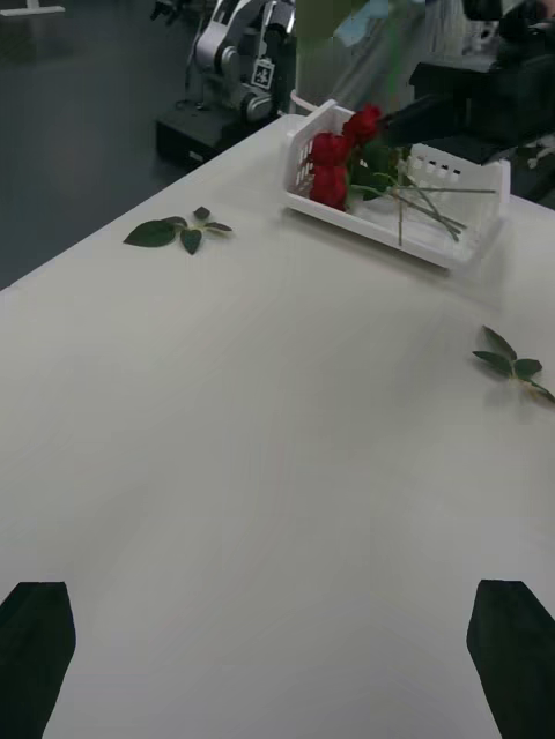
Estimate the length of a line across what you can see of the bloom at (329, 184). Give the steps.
Physical size ≈ 6.0 cm
Endpoints: (313, 182), (347, 188)
Size in the image = √((347 - 313)² + (188 - 182)²) = 35 px
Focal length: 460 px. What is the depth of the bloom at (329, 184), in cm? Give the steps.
Depth = focal length · physical size / size in the image = 460 · 6.0 / 35 = 78.9 cm
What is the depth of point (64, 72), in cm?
296.9
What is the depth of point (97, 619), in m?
0.335
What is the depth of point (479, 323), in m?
0.677
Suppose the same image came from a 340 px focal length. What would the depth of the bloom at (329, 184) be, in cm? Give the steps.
Depth = focal length · physical size / size in the image = 340 · 6.0 / 35 = 58.3 cm
